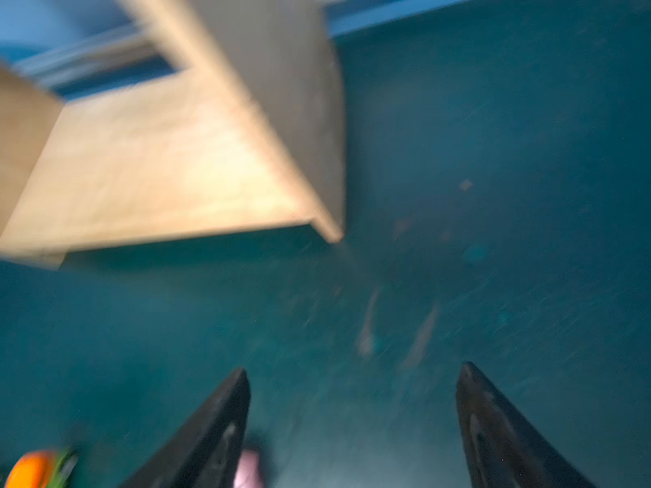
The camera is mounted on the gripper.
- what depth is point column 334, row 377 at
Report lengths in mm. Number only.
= 245
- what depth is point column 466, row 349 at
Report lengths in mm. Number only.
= 218
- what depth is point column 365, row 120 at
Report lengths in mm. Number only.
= 313
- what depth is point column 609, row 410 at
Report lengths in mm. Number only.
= 180
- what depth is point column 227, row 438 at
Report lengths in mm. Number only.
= 87
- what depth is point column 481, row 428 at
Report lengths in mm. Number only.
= 80
